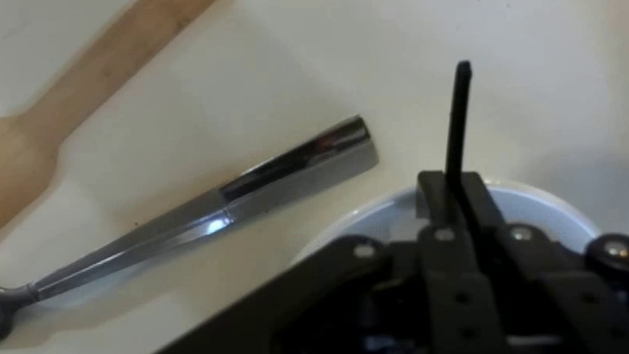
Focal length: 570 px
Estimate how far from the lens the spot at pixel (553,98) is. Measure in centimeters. Roughly 20.0 cm.
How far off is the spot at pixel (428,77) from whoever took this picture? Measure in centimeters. Roughly 19.3 cm.
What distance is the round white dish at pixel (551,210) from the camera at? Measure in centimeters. Roughly 19.3 cm.
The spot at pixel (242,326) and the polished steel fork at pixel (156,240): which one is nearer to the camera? The spot at pixel (242,326).
